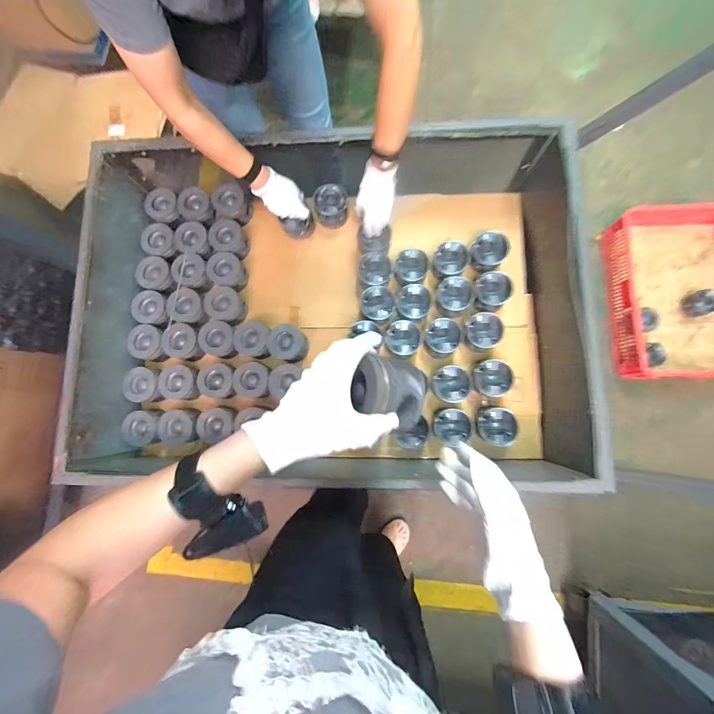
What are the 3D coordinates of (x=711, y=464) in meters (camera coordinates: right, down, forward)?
(1.302, 0.394, 1.309)

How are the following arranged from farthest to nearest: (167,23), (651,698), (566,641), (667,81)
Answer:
(651,698) → (667,81) → (167,23) → (566,641)

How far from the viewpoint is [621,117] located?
0.717 metres

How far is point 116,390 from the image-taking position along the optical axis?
87.1 cm

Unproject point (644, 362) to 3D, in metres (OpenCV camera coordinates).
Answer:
(0.954, 0.018, 1.182)

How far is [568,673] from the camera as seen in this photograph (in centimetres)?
29.6

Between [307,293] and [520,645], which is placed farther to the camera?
[307,293]

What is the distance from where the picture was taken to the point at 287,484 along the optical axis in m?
0.695

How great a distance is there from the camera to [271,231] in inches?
38.96

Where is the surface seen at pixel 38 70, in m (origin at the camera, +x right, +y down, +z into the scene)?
(-1.163, -1.046, 1.301)

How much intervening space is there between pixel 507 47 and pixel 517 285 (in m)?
1.202

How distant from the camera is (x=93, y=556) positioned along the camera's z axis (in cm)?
29.2

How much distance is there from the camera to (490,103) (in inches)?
60.32

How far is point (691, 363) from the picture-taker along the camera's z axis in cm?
126.7

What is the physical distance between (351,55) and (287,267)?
42.11 inches

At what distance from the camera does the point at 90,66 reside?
1359mm

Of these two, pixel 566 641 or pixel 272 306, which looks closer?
pixel 566 641

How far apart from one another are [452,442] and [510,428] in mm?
139

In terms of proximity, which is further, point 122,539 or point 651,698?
point 651,698

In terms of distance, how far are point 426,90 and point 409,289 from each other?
1206 millimetres

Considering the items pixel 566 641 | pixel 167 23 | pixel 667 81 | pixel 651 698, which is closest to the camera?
pixel 566 641

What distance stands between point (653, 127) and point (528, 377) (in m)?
1.165

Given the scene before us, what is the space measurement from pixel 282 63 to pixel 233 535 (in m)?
0.997
